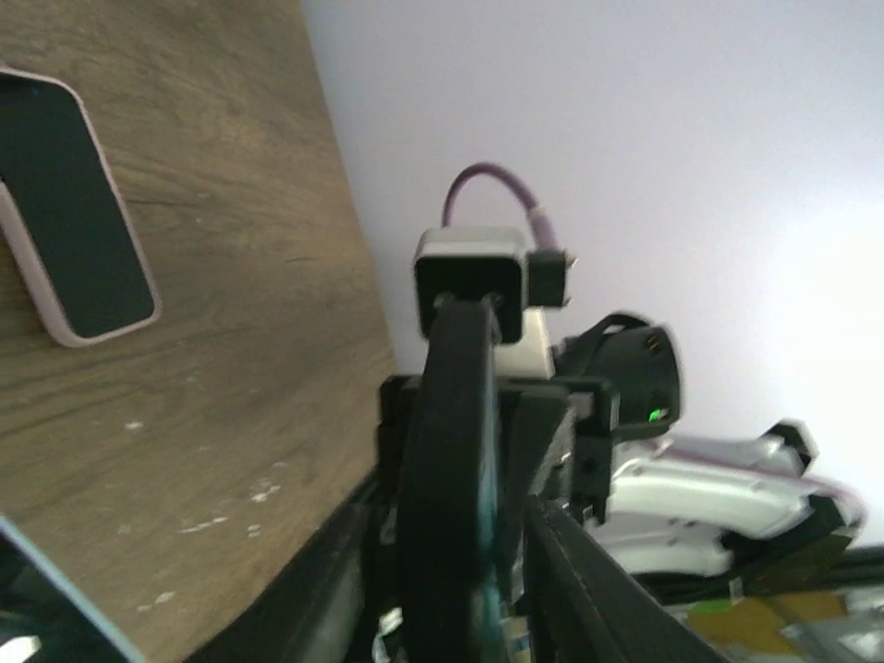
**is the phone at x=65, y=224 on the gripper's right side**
Nope

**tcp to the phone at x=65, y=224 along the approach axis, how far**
Only counting the approach direction, the phone at x=65, y=224 is forward of the fingertip plane by 22.8 cm.

